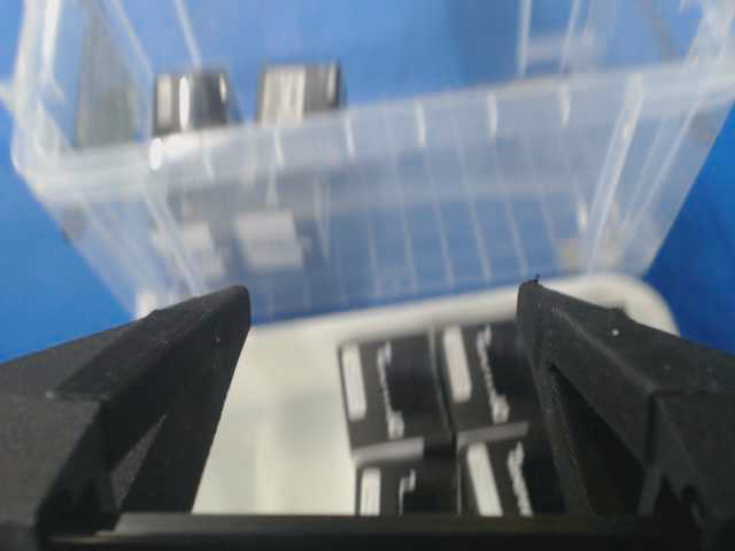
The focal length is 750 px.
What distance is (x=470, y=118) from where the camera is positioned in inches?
12.63

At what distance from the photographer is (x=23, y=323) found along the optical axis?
0.440m

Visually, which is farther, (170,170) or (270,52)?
(270,52)

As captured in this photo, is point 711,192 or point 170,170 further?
point 711,192

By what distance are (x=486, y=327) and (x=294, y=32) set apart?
29.7 centimetres

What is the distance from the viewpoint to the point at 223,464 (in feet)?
1.309

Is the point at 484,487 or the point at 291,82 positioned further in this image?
the point at 291,82

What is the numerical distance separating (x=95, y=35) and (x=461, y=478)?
0.309 m

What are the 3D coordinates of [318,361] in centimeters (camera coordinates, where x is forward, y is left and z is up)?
(39.9, 2.4, -4.0)

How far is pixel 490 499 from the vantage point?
1.041 feet

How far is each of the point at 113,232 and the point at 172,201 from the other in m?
0.036

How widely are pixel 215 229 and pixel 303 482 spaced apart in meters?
0.139

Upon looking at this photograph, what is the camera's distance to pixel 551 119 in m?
0.325

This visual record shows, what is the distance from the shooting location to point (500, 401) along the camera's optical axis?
343mm

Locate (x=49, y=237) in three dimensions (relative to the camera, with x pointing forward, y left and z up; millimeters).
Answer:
(466, 195, 31)

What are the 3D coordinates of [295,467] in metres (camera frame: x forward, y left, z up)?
(0.394, 0.035, -0.096)

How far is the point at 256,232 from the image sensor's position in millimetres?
379

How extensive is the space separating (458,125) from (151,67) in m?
0.258

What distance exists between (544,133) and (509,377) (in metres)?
0.113

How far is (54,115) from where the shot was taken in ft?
1.143

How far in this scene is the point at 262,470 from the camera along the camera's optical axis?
1.297 feet
